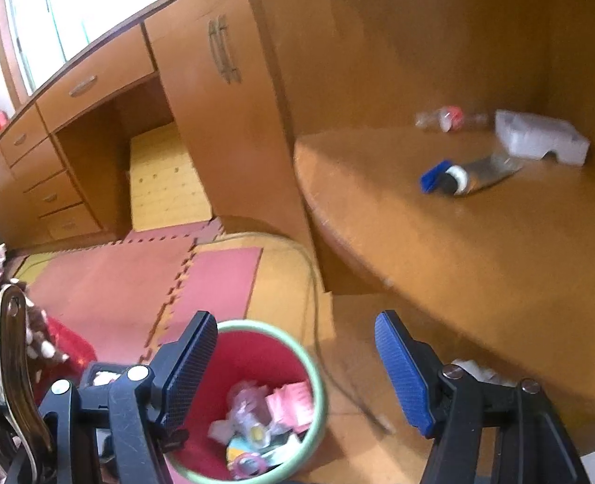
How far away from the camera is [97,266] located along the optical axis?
1.09 metres

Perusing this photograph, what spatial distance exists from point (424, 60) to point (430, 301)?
293 mm

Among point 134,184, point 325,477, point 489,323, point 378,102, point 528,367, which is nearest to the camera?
point 528,367

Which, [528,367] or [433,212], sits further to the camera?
[433,212]

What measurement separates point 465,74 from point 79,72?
40.91 inches

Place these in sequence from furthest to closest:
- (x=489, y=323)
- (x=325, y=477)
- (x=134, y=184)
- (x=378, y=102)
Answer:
(x=134, y=184) > (x=325, y=477) > (x=378, y=102) > (x=489, y=323)

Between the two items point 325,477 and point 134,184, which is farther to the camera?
point 134,184

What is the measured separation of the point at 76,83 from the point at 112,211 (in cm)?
64.9

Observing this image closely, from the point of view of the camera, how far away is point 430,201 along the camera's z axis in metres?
0.21

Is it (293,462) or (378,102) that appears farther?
(378,102)

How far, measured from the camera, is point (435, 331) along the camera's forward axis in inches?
5.89

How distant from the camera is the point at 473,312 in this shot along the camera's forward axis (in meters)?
0.13

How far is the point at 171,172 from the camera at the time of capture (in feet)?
3.76

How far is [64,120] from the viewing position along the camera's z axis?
0.73 m

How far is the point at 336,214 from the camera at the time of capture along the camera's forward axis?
0.743 ft

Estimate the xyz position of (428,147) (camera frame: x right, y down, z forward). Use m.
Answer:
(0.144, -0.103, 0.283)

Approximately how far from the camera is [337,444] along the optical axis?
0.45m

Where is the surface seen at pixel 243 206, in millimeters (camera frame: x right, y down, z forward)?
(-164, -107, 861)

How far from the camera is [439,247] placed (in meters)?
0.17

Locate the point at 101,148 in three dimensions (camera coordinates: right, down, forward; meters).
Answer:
(-0.905, -0.428, 1.059)

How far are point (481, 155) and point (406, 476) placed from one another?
1.751ft

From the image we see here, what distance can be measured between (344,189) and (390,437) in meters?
0.48

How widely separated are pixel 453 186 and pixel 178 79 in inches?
28.60
